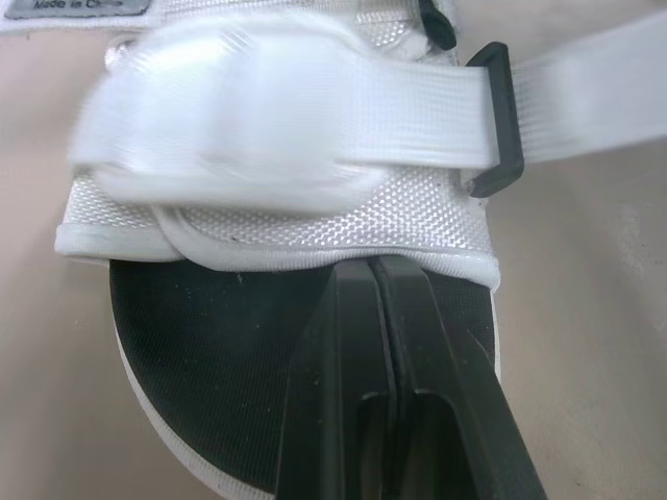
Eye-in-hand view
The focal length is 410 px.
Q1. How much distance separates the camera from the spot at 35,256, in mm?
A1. ~130 mm

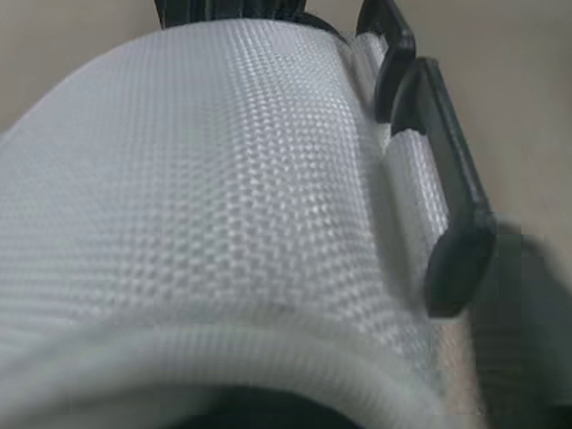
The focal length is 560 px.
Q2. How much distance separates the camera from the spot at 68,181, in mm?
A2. ~79 mm

